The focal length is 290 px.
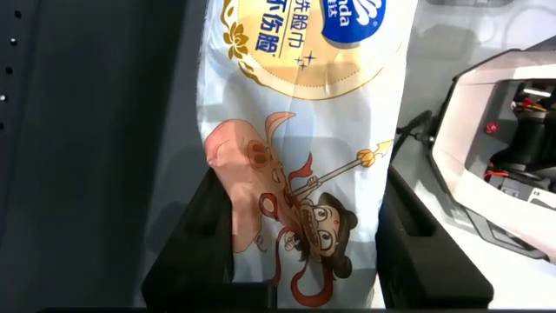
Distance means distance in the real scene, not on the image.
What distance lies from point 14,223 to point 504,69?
1071 millimetres

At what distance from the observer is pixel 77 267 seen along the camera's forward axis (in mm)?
268

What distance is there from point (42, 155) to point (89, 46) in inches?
4.45

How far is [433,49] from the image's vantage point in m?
1.11

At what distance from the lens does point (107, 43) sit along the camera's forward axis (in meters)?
0.26

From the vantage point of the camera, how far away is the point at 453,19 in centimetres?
109.9

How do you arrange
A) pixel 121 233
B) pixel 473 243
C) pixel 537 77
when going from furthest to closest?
1. pixel 473 243
2. pixel 537 77
3. pixel 121 233

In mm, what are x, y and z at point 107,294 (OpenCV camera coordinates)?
(-156, 124, 260)

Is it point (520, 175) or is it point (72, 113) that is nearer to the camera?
point (72, 113)

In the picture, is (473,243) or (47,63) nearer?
(47,63)

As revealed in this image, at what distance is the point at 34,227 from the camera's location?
280 millimetres

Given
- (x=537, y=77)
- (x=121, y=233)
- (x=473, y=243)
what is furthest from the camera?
(x=473, y=243)

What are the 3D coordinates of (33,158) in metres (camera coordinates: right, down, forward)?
(-0.233, -0.001, 0.270)

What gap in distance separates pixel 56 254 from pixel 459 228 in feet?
3.85

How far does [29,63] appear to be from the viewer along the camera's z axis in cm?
26.2

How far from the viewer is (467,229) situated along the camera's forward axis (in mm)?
1027

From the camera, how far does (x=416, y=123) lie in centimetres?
108.3

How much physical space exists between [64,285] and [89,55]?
222 mm

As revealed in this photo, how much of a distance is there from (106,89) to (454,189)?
0.91 meters

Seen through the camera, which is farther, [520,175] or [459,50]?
[459,50]

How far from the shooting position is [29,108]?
0.27m

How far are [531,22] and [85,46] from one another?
1.44m

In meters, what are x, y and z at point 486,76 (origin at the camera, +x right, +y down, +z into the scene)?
(0.608, -0.242, 0.817)
